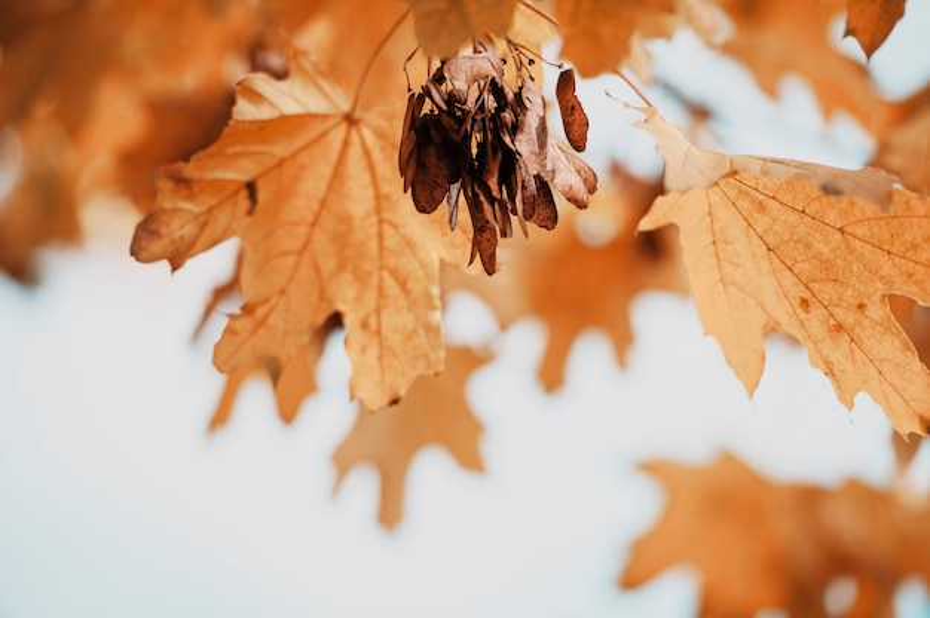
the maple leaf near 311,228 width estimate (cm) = 9.9
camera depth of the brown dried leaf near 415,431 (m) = 0.586
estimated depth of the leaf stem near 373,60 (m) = 0.404
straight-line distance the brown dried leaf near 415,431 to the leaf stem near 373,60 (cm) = 22.1
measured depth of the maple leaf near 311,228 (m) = 0.400
